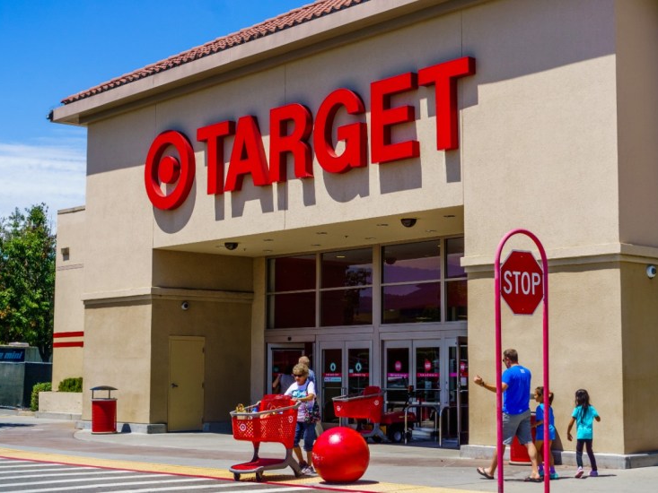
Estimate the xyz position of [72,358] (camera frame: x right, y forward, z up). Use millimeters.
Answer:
(-8763, 35114, -3845)

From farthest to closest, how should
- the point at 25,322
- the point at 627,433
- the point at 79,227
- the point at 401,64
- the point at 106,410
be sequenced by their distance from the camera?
1. the point at 25,322
2. the point at 79,227
3. the point at 106,410
4. the point at 401,64
5. the point at 627,433

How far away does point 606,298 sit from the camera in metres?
17.1

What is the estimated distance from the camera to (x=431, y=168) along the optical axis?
19753 mm

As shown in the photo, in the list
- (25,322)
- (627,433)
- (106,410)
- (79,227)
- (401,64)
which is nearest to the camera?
(627,433)

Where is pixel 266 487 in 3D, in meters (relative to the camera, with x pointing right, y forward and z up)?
(-0.90, 14.76, -3.46)

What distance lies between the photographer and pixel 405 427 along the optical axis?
923 inches

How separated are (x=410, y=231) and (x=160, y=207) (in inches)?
261

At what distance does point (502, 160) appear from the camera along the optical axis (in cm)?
1869

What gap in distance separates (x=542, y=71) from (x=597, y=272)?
3.75m

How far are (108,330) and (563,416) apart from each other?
14.0 m

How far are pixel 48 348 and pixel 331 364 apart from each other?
1702 inches

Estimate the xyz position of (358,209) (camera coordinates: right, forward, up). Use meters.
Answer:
(0.61, 21.06, 0.76)

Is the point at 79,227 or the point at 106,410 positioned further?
the point at 79,227

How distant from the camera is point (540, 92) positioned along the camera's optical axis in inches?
717

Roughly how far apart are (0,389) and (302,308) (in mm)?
20469

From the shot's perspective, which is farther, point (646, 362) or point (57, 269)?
point (57, 269)

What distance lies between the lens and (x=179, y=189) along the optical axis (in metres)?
25.3

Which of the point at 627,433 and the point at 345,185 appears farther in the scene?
the point at 345,185

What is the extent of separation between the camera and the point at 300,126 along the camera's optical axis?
22.2m

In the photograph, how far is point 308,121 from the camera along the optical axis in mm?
22078

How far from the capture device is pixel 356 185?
69.3 feet

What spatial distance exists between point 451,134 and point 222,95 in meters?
7.43
